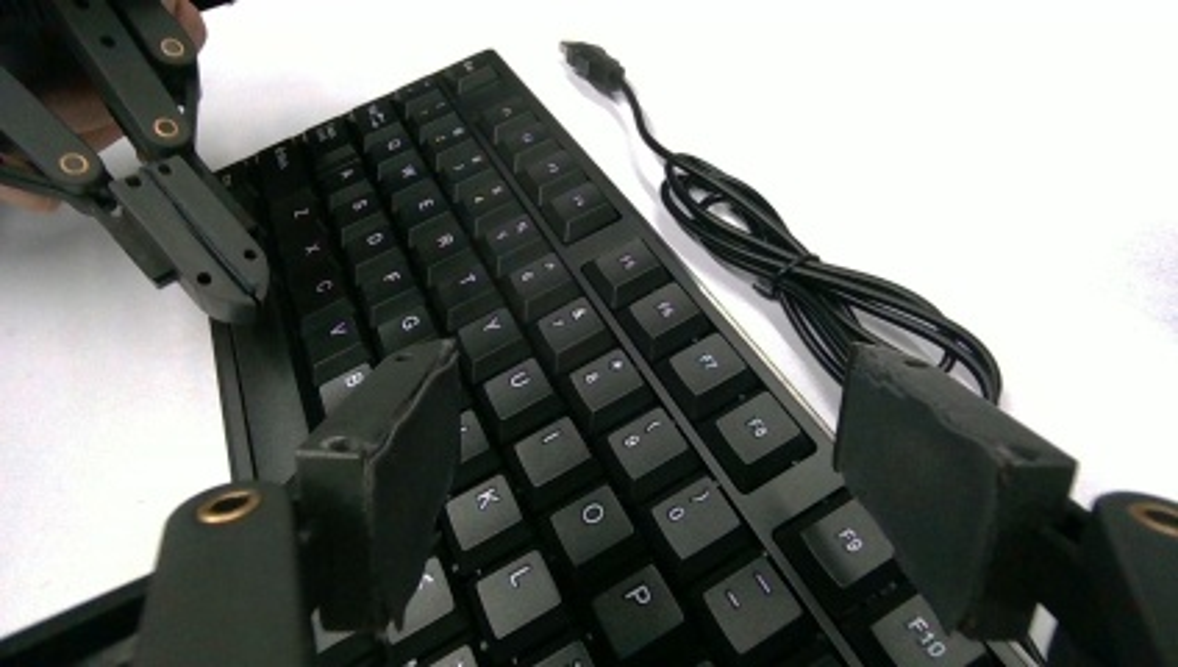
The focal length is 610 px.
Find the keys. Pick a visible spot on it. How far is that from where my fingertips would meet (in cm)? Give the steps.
Where the fingertips would meet: at (635, 380), depth ≈ 11.2 cm
Keys: at (520, 384), depth ≈ 14.6 cm
Forward = object depth − fingertip depth = 14.6 − 11.2 = 3.4 cm
Right of the fingertips ≈ -2.5 cm
Down from the fingertips ≈ 0.4 cm
Straight-line distance = √(forward² + right² + down²) = √(3.4² + (-2.5)² + 0.4²) = 4.2 cm
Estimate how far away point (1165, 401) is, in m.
0.141
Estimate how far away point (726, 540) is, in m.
0.118
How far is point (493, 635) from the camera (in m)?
0.116
